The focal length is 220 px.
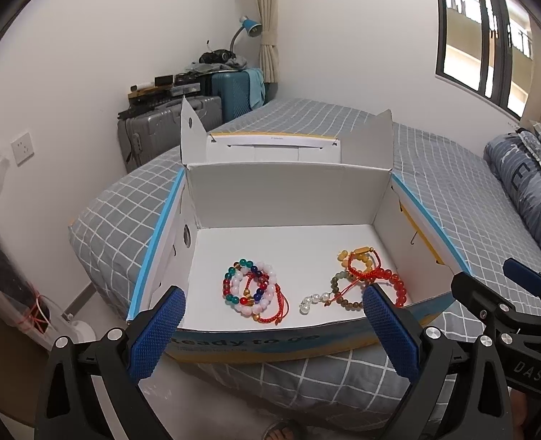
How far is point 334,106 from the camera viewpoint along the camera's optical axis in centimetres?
115.1

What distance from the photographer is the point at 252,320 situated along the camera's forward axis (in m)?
0.250

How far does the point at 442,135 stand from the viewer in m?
0.964

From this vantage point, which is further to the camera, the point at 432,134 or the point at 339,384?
the point at 432,134

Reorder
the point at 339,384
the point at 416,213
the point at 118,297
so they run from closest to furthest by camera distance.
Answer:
the point at 339,384
the point at 416,213
the point at 118,297

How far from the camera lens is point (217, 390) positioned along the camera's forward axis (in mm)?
592

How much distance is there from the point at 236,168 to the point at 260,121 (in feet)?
2.443

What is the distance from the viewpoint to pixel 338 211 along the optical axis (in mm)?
374

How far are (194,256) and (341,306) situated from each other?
0.736ft

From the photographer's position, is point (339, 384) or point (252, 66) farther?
point (252, 66)

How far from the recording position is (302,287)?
0.290m

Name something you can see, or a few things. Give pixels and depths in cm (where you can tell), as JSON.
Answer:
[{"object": "rolled blue quilt", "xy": [526, 193]}, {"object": "open white cardboard box", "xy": [285, 182], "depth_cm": 33.0}, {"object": "red bead bracelet", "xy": [395, 285]}, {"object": "short pearl strand", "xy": [312, 301]}, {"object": "olive bead bracelet", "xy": [341, 285]}]

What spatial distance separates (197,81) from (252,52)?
1.603ft

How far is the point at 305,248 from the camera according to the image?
0.348m

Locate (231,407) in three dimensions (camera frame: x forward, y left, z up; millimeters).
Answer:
(546, 138, -639)

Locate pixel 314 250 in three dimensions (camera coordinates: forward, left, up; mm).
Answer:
(345, -70, -48)

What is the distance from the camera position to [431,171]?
710mm

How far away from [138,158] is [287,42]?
110.9 centimetres
